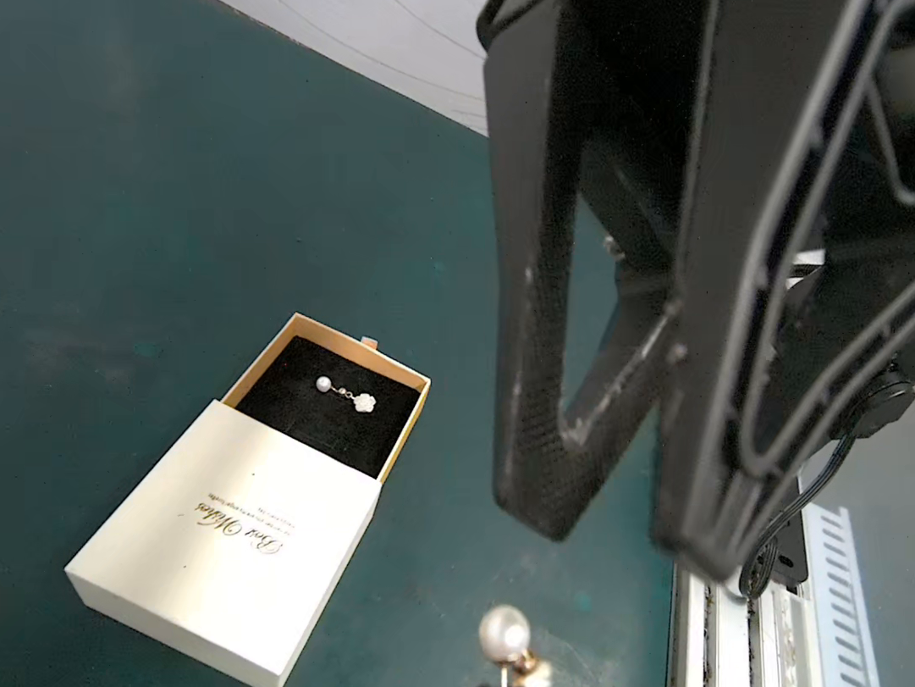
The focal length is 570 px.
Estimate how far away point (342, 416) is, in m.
0.309
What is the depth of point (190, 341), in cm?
32.7
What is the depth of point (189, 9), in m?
0.527
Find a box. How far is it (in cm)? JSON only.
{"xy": [216, 560], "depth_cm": 23.1}
